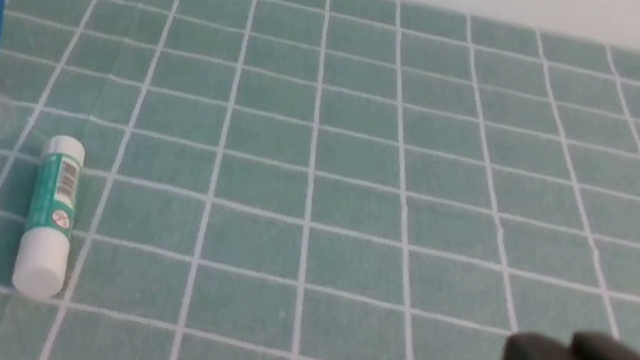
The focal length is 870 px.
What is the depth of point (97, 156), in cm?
43.8
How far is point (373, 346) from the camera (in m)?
0.376
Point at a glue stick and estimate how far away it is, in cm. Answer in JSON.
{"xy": [39, 272], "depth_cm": 35.4}
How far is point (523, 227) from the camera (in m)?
0.455
